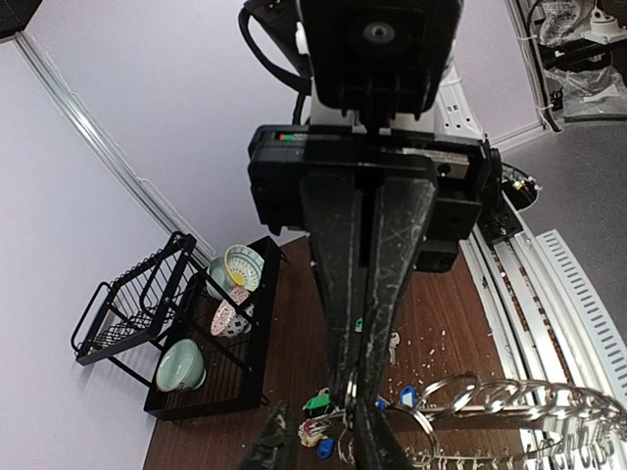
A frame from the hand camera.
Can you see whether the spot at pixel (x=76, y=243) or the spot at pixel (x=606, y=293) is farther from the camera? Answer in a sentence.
The spot at pixel (x=76, y=243), it's more distant.
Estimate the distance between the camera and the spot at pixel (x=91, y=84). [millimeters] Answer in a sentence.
It's about 629 millimetres away.
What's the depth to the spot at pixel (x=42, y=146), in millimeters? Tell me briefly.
Close to 571 millimetres.
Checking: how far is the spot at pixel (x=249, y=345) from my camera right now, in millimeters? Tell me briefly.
Maybe 532 millimetres.
